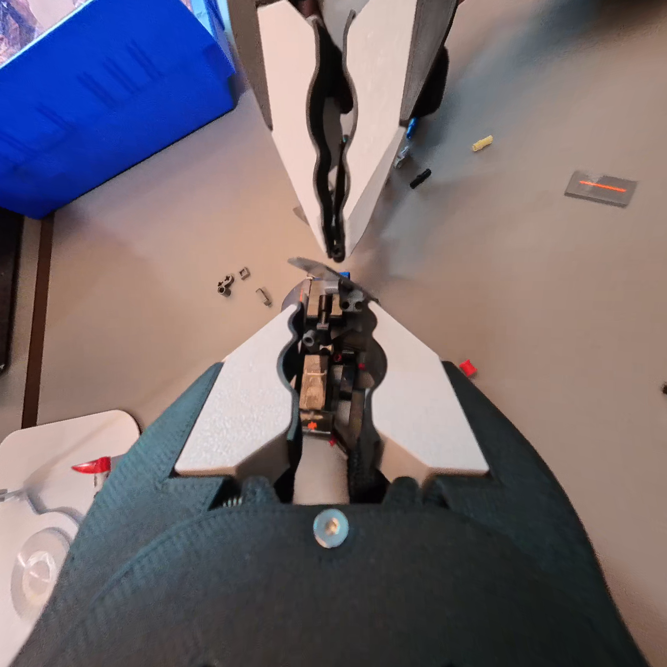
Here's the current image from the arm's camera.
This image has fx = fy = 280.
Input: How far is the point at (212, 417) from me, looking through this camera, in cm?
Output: 7.4 centimeters
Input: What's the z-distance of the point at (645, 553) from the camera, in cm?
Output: 13.7 centimeters
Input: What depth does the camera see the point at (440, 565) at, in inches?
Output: 1.8 inches
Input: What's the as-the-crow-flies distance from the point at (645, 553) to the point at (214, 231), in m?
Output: 0.345 meters
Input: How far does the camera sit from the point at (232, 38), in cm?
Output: 29.9 centimeters
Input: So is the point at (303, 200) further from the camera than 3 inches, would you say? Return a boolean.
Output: true
